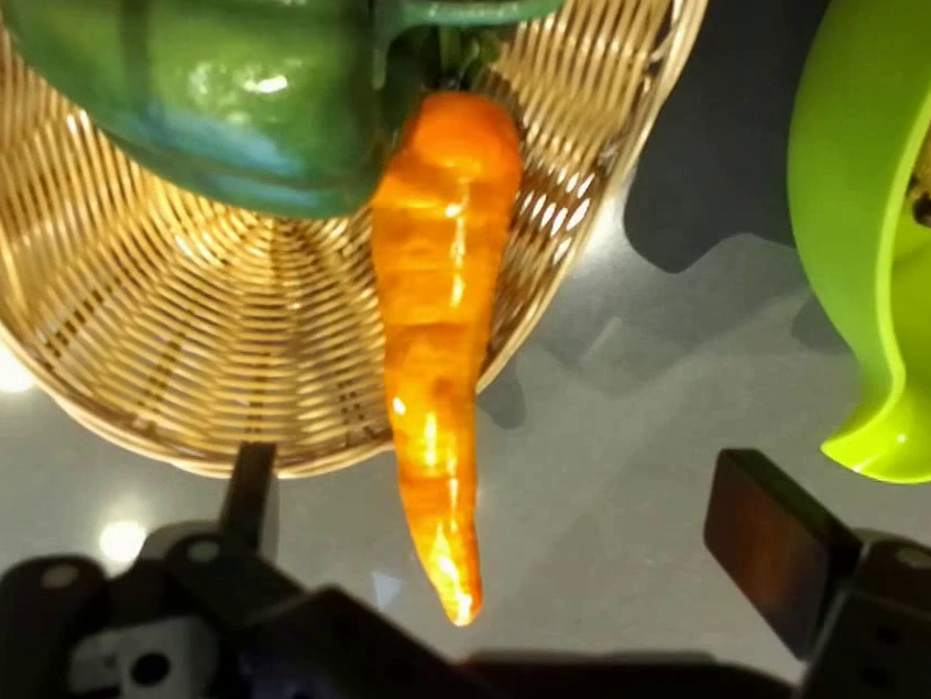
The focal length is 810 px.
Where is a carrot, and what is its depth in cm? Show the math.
Pixel: (439, 337)
Opposite edges: (413, 543), (455, 93)
Span in pixels = sqrt((455 - 413)^2 + (543 - 93)^2) = 452 px
Real span ≈ 12.1 cm
Depth = focal length * real span / span in pixels = 810 * 12.1 / 452 = 21.7 cm
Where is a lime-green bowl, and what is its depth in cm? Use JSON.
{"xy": [839, 217], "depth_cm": 19.9}
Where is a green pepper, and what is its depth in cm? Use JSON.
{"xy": [217, 106], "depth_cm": 15.4}
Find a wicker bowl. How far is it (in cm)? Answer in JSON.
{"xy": [173, 315], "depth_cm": 25.1}
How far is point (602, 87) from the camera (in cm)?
20.7
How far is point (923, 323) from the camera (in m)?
0.267
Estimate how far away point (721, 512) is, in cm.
15.7
